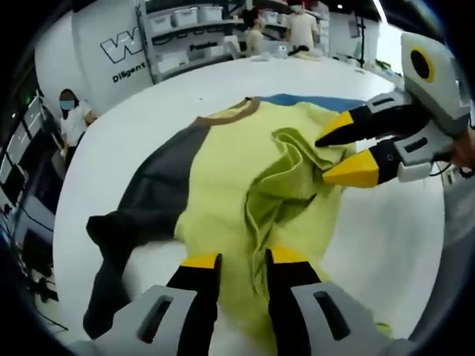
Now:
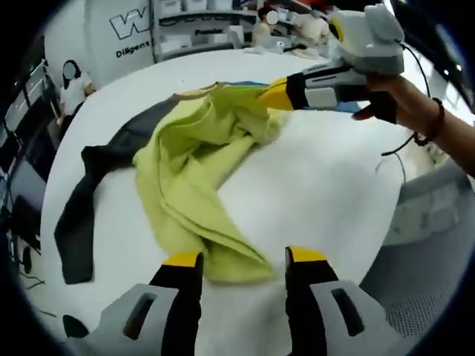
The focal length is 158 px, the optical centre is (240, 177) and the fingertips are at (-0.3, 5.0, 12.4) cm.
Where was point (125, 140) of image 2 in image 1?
[147, 192]
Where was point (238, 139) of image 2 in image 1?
[322, 186]
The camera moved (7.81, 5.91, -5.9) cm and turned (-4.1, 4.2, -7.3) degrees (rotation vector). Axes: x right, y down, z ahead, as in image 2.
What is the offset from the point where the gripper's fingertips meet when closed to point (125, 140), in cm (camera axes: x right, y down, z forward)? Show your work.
In image 1: (147, 192)
Lens distortion: too large to triangulate
Depth by eye: about 22.0 cm
Right of the camera: about -20.4 cm
Down from the camera: about -6.6 cm
From the fingertips = (right, down, depth) - fingertips = (-20.4, -6.6, 22.0) - (-0.3, 5.0, 12.4) = (-20.1, -11.6, 9.6) cm
Between the fingers? no
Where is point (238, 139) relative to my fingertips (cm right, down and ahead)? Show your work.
In image 1: (322, 186)
Lens distortion: too large to triangulate
Depth by eye: about 21.3 cm
Right of the camera = (x - centre x) * depth / focal length = (238 - 240) * 21.3 / 158 = -0.3 cm
Down from the camera = (y - centre y) * depth / focal length = (139 - 177) * 21.3 / 158 = -5.1 cm
From the fingertips = (right, down, depth) - fingertips = (-0.3, -5.1, 21.3) - (-0.3, 5.0, 12.4) = (0.0, -10.1, 8.9) cm
Between the fingers? no
